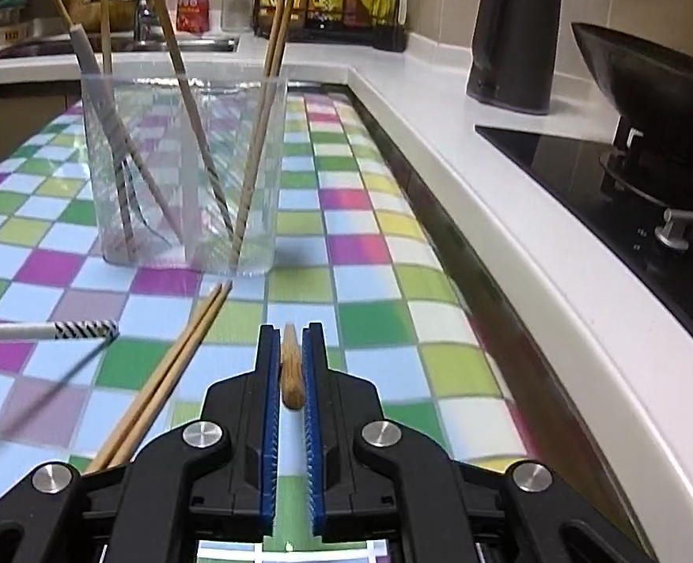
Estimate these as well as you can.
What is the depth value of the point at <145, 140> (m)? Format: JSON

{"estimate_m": 0.30}

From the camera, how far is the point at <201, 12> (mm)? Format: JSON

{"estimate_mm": 1189}

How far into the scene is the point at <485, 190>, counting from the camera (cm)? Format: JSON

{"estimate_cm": 43}

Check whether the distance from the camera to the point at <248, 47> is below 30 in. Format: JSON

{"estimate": false}

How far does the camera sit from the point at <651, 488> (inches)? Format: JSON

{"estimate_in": 8}

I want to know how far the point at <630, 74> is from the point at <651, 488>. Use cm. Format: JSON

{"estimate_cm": 39}

